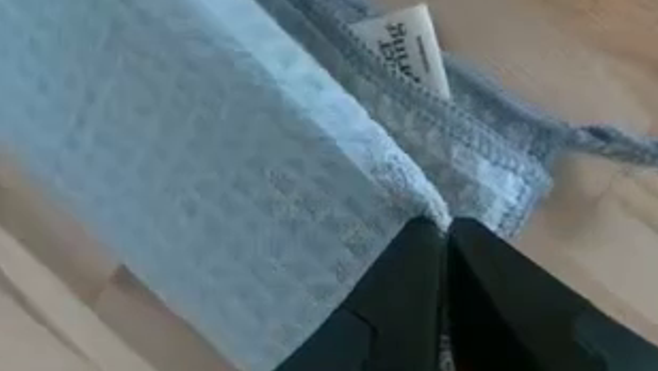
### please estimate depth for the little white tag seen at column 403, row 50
around 6.7 inches

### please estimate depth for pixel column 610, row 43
around 6.3 inches

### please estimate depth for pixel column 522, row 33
around 6.5 inches

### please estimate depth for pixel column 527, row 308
around 2.9 inches

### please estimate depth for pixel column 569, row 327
around 2.7 inches

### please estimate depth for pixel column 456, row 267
around 3.5 inches

